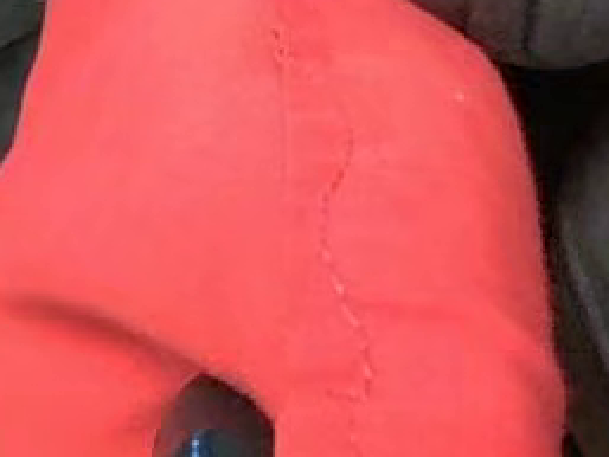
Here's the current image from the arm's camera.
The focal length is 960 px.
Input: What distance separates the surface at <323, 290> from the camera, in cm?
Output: 7 centimetres
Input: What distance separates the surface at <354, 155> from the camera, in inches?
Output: 3 inches
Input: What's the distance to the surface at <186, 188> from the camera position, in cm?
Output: 10 centimetres
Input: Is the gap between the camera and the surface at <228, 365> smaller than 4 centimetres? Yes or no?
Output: No
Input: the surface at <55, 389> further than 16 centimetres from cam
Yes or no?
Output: No
